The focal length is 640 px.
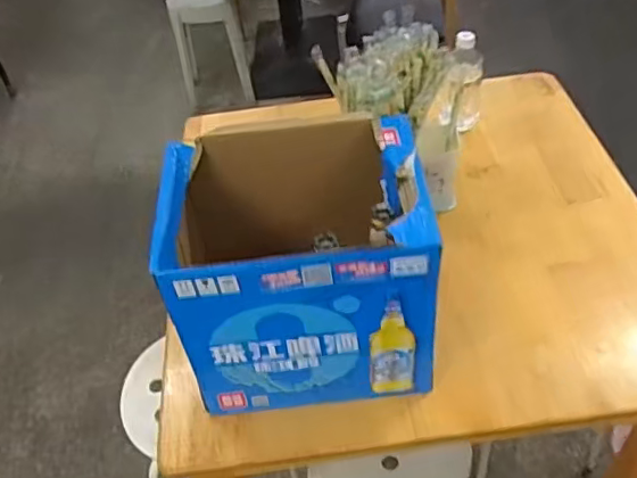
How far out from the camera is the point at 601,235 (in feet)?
3.245

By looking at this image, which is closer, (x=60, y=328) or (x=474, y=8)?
(x=60, y=328)

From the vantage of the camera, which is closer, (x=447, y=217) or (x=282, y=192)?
(x=282, y=192)

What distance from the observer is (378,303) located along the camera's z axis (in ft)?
2.294

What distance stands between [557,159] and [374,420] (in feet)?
1.865

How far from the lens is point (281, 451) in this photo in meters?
0.793

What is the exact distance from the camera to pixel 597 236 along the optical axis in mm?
987

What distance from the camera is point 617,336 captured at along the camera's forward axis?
0.864 meters

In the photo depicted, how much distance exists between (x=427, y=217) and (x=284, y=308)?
0.598 ft

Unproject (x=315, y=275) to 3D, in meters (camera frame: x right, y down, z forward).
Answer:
(-0.003, 0.038, 0.661)

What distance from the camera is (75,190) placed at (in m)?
2.068

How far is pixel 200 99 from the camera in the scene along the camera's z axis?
2.560m

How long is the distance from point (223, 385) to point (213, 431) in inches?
3.39

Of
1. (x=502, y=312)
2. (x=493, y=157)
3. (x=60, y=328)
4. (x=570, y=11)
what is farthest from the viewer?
(x=570, y=11)

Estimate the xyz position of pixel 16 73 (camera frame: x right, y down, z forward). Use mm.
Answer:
(-1224, -671, 2600)

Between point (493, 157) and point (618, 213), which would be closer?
point (618, 213)

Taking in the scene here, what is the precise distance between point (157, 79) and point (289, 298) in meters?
1.899

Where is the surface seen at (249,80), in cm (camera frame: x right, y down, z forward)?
(-26.6, -61.4, 248.2)

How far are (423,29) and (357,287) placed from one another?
1.771 ft

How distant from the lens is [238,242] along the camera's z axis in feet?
2.790

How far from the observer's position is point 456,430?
2.641 ft

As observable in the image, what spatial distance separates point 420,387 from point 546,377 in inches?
6.41

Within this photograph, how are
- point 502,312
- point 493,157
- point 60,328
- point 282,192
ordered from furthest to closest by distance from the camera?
point 60,328 > point 493,157 > point 502,312 > point 282,192
